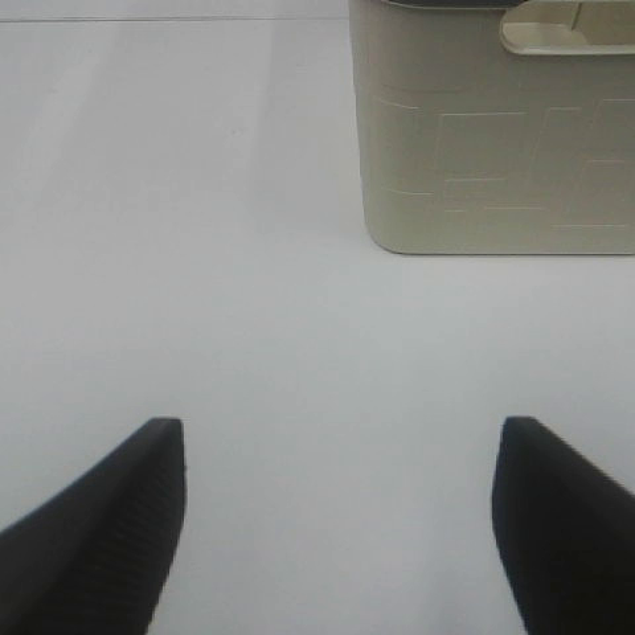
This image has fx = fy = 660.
the bin at (537, 126) left/right of gripper:
Right.
the bin at (537, 126) height off gripper centerline, wrist view:
Up 31 millimetres.
